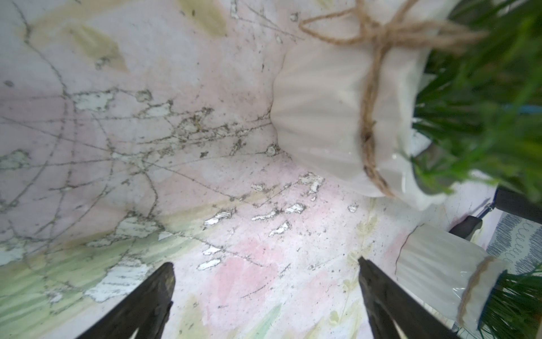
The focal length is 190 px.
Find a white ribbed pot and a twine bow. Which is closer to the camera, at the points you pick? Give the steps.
White ribbed pot: pixel (447, 270), depth: about 21.6 cm
Twine bow: pixel (399, 33), depth: about 5.8 cm
Compare the depths: 5.8 < 21.6
Closer: twine bow
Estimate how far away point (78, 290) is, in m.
0.10
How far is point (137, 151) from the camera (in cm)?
9.7
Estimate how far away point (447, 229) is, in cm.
31.7
